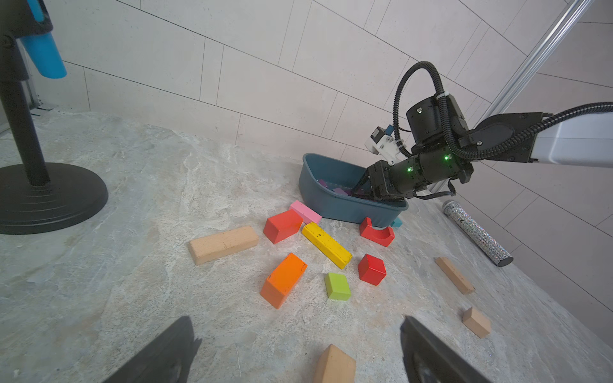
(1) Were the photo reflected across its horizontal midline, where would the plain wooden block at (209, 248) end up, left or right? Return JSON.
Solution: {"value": "left"}
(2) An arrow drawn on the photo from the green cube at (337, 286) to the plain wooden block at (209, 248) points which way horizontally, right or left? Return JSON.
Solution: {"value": "left"}
